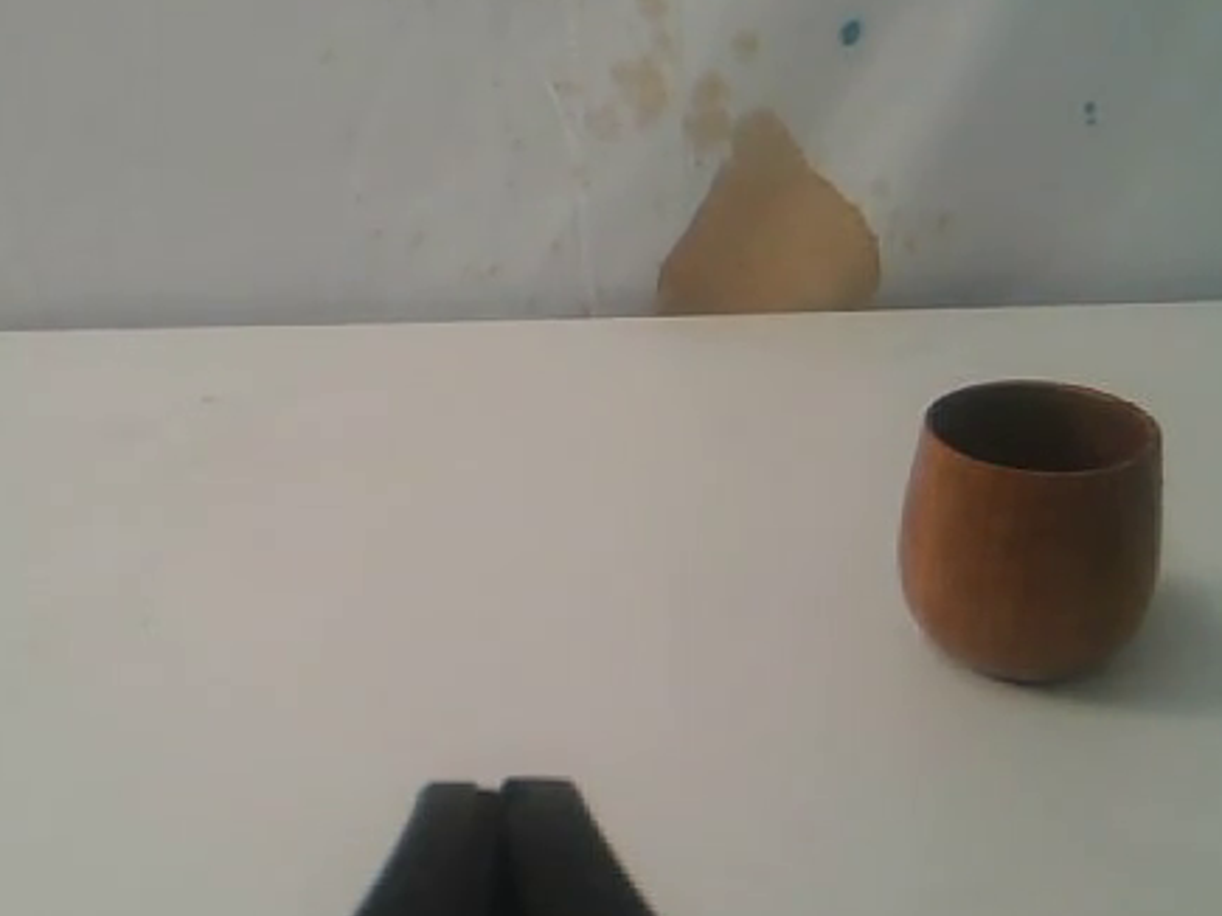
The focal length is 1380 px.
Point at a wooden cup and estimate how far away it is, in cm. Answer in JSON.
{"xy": [1035, 481], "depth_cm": 38.0}
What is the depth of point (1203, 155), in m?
0.650
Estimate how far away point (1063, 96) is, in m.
0.646
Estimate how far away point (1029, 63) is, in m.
0.641
